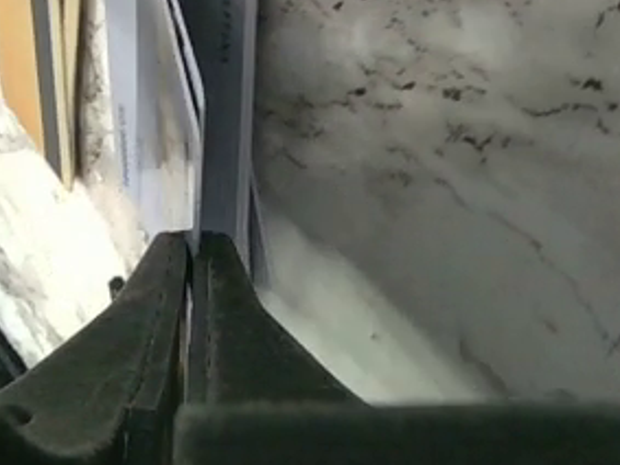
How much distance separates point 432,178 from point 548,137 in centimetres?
2.3

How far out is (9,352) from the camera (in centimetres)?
47.5

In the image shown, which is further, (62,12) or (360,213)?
(62,12)

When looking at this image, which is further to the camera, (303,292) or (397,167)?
(303,292)

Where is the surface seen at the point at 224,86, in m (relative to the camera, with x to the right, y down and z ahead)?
(-0.015, -0.026, 0.152)

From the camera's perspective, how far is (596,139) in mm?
98

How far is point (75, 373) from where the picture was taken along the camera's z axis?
3.35 inches

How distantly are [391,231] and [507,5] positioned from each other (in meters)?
0.046

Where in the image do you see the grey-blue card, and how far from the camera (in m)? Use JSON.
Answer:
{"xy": [185, 44], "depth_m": 0.145}

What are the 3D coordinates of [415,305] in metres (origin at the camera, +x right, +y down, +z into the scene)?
(0.016, 0.011, 0.139)

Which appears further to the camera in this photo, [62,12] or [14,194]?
[14,194]

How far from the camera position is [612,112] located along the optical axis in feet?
0.312

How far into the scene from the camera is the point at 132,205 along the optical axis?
0.228 m

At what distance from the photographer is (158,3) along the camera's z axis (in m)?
0.156

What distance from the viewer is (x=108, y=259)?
0.863ft

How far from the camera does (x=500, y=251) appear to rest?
0.118m

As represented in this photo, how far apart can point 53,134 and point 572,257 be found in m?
0.179
